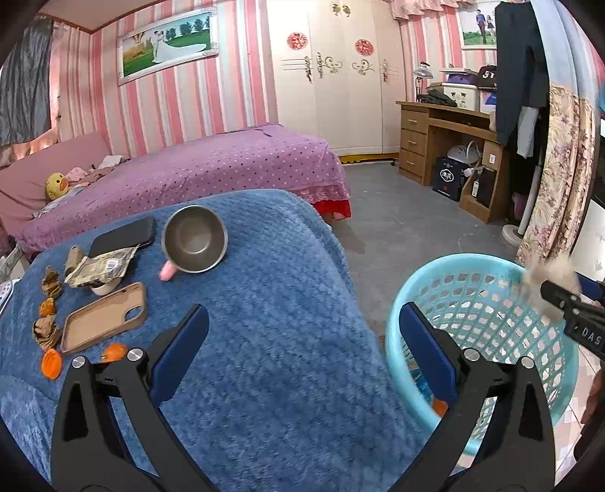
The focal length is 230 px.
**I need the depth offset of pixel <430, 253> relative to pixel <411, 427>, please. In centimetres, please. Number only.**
95.1

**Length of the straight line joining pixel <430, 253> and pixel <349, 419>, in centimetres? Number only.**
112.6

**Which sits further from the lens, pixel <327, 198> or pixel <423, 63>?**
pixel <423, 63>

